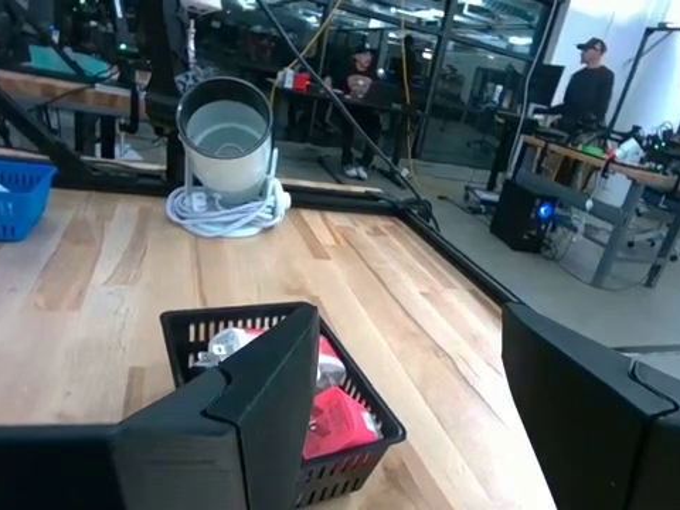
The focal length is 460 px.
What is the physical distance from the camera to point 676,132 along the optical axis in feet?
10.070

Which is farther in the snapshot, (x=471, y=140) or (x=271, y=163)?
(x=471, y=140)

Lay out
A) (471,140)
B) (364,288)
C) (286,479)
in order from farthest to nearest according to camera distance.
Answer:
(471,140)
(364,288)
(286,479)

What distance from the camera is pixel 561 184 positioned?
10.523ft

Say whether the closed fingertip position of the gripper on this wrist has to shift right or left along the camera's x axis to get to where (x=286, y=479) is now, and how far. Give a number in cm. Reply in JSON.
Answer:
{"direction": "left", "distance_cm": 2.9}

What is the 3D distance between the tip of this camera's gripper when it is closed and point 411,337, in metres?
0.363

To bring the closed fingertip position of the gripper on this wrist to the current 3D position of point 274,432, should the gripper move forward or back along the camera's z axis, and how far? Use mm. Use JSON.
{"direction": "back", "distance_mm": 32}

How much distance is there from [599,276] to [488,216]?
3.950 ft

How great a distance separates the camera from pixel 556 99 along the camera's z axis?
11.016ft

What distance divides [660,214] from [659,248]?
312 mm

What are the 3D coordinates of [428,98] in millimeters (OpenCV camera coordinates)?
(768, -1348, 3910)

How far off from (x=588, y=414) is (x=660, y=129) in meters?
3.966

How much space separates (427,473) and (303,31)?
4072 mm

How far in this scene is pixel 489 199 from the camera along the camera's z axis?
3.940 m

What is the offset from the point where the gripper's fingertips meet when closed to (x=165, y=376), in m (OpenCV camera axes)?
(-0.148, 0.071, 0.244)

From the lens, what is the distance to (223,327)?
356 mm

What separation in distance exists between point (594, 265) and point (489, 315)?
3017mm

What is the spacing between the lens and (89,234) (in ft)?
1.816

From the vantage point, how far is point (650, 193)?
3.160 metres

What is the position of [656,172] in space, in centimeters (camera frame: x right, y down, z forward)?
(198.5, -52.1, 271.3)

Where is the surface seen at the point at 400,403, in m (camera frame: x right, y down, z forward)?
(0.049, 0.118, 0.366)

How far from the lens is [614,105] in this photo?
11.011 ft

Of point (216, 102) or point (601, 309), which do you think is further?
point (601, 309)

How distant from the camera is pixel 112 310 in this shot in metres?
0.419

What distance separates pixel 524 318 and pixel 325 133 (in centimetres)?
421.4

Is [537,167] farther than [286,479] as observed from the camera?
Yes

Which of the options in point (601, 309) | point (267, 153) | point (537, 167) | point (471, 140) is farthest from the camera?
point (471, 140)
